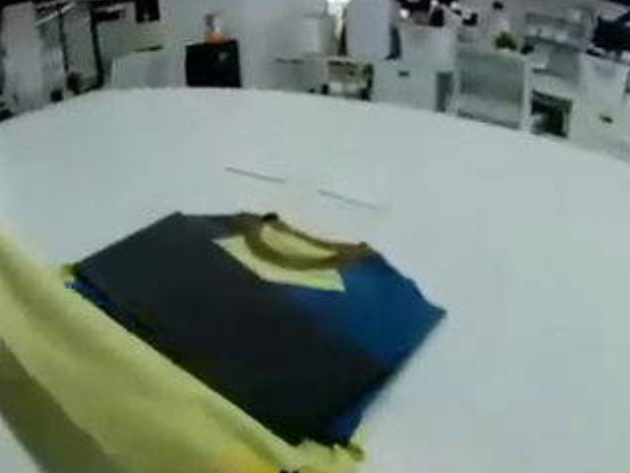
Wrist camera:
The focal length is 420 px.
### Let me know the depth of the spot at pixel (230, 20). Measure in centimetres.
273.1

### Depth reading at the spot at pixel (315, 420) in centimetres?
22.4

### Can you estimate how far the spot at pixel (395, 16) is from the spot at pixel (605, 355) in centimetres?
251.7

